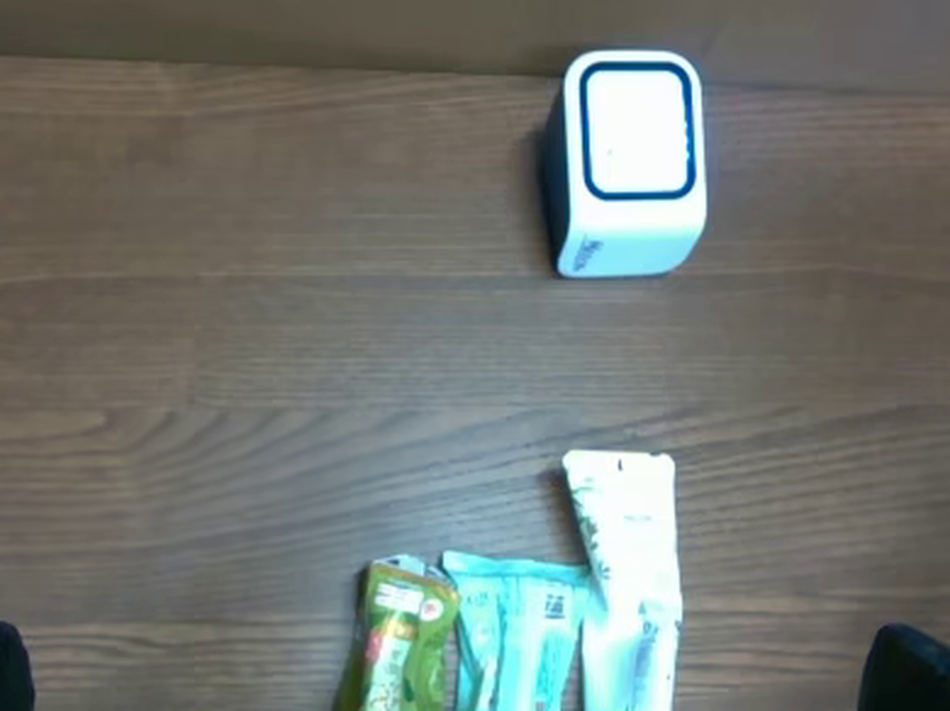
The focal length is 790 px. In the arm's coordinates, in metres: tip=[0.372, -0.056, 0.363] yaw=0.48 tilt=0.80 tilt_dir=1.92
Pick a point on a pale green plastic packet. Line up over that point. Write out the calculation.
Pale green plastic packet: pixel (522, 595)
Going straight down, the gripper lands at: (337, 664)
Gap right in the picture: about 0.101 m
Gap up in the picture: about 0.039 m
Picture right, in the arm's axes = (cos(yaw), sin(yaw)) = (cos(0.48), sin(0.48)) = (0.887, 0.462)
Picture up, in the arm's axes = (-sin(yaw), cos(yaw)) = (-0.462, 0.887)
Move = gap right * picture right + gap up * picture up = 0.101 * (0.887, 0.462) + 0.039 * (-0.462, 0.887) = (0.072, 0.081) m
Goal = tip + move = (0.372, -0.056) + (0.072, 0.081) = (0.444, 0.025) m
Distance to move = sqrt(0.072^2 + 0.081^2) = 0.108 m
Lined up before the move (within 0.02 m)? 0.108 >= 0.02, so no
